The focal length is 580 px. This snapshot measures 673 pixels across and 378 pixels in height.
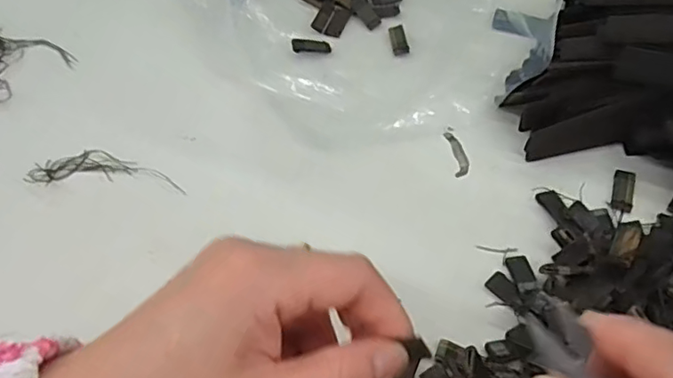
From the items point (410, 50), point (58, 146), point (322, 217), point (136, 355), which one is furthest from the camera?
point (410, 50)

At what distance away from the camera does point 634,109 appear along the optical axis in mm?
298

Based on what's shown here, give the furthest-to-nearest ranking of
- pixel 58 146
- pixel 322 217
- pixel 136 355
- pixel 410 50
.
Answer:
pixel 410 50 > pixel 58 146 > pixel 322 217 > pixel 136 355

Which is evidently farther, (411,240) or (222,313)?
(411,240)

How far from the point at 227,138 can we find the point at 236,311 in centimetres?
15.1

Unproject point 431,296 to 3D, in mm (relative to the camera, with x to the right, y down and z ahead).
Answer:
(43, 49, 264)

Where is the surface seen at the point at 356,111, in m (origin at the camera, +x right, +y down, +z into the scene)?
(0.011, -0.044, 0.332)

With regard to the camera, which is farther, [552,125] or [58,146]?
[58,146]

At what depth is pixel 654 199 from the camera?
29.4 cm

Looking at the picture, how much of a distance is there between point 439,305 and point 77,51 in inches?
10.80

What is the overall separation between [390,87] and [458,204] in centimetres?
9.0

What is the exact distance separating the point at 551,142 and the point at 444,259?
84 mm

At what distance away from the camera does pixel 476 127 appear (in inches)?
12.78

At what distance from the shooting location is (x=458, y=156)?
1.031ft

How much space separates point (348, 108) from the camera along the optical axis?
334 mm

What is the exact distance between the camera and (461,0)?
0.381 m

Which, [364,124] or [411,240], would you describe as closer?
[411,240]

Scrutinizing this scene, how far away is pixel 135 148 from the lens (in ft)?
1.033

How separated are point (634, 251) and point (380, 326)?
0.440ft

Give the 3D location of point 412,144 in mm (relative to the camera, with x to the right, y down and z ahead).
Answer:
(42, -24, 317)

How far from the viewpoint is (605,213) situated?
28.5cm

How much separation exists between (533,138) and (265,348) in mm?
178

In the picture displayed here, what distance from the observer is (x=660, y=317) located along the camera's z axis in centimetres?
23.0
